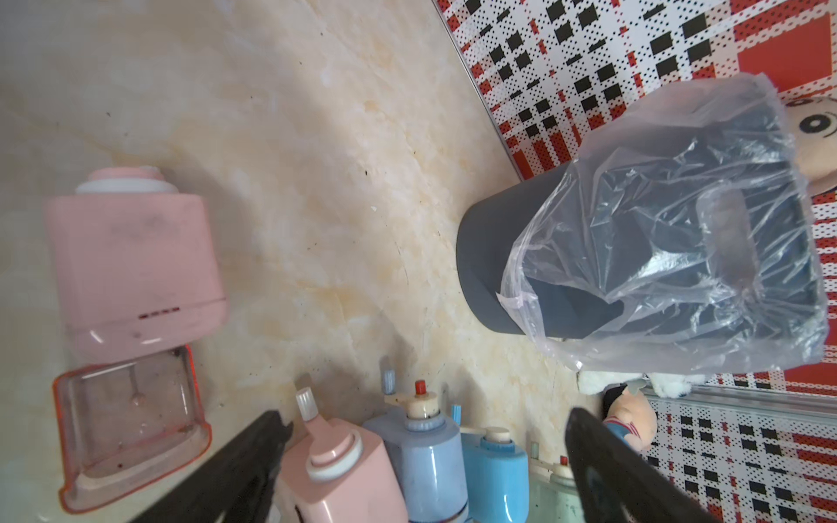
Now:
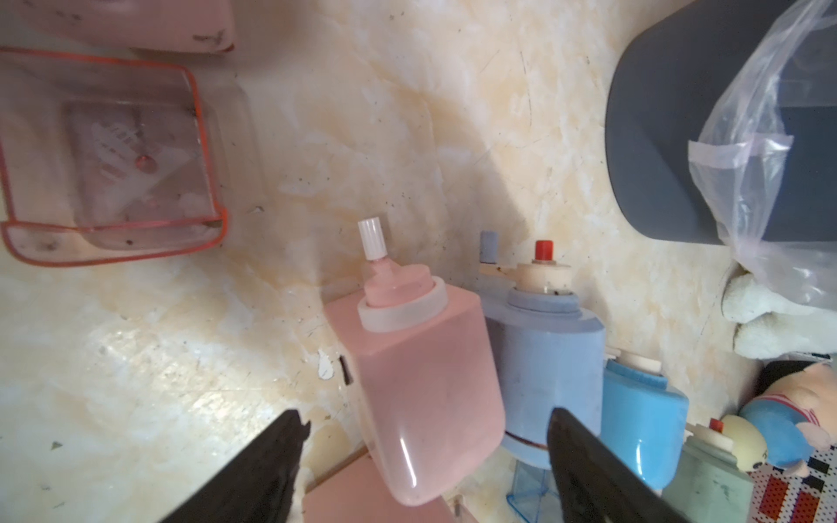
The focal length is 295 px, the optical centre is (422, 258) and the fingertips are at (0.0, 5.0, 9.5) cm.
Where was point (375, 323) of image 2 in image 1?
[318, 478]
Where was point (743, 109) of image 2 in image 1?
[513, 278]
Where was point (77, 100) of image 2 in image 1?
[89, 374]
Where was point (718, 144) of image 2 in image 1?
[508, 297]
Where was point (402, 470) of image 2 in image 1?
out of view
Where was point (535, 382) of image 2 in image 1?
[423, 481]
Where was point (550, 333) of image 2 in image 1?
[428, 447]
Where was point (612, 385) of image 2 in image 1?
[482, 459]
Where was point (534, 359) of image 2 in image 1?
[421, 466]
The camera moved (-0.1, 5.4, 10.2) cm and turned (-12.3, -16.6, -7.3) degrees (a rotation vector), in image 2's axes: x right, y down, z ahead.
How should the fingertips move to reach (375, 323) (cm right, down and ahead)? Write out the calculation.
Same point in image 1: (318, 478)
Lens distortion: small, but non-square pixels can throw off triangulation
Estimated depth ~ 10.0 cm
Right of the camera = (x - centre x) * depth / focal length = (375 - 422) * 10.0 / 295 = -1.6 cm
Down from the camera = (y - centre y) * depth / focal length = (323 - 258) * 10.0 / 295 = 2.2 cm
Offset = (right, down, depth) - fingertips = (-1.6, 2.2, 10.0) - (0.0, 5.0, 9.5) = (-1.6, -2.8, 0.5) cm
Between the fingers? no
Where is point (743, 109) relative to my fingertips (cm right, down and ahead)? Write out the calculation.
Same point in image 1: (513, 278)
Lens distortion: small
With the camera's turn undone = (513, 278) rotated by (12.3, 16.6, 7.3) degrees = (620, 232)
Shift in x = 620 - 743 = -123 px
Pixels from centre = 620 - 422 = 198 px
Depth = (focal length * move right - pixels from centre * move ahead) / shift = (295 * (-0.1) - 198 * 10.2) / (-123) = (-29.5 - 2019.6) / (-123) = -2049.1 / (-123) = 16.7 cm
Right of the camera ~ 18.2 cm
Down from the camera ~ -8.0 cm
Offset = (right, down, depth) - fingertips = (18.2, -8.0, 16.7) - (0.0, 5.0, 9.5) = (18.2, -13.0, 7.2) cm
Between the fingers? no
